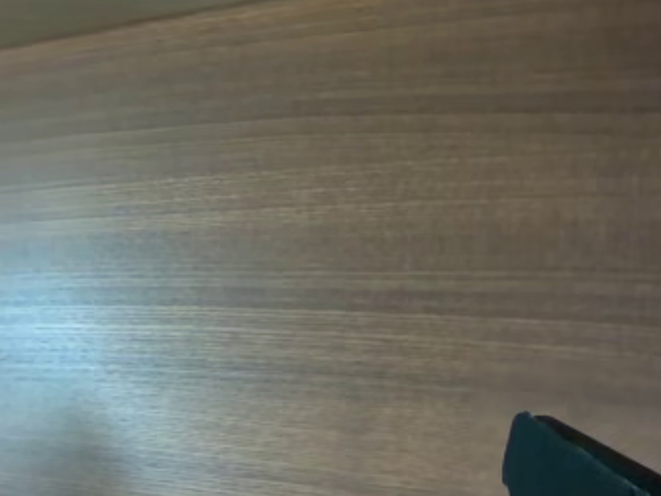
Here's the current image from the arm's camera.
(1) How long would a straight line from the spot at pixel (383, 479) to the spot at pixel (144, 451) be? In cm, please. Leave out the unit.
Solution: 14.6
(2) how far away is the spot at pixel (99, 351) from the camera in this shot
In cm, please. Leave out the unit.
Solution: 41.5
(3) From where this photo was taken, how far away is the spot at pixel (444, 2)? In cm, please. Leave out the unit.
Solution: 43.9
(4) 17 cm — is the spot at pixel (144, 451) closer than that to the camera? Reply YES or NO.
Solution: NO
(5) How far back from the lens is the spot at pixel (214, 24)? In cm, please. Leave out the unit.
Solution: 47.2
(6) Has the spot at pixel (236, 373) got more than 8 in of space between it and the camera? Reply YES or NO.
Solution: YES
